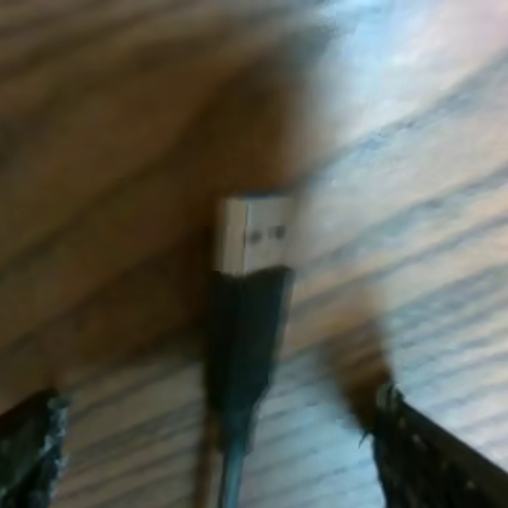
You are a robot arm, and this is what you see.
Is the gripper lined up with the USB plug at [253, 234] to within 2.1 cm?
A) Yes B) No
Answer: B
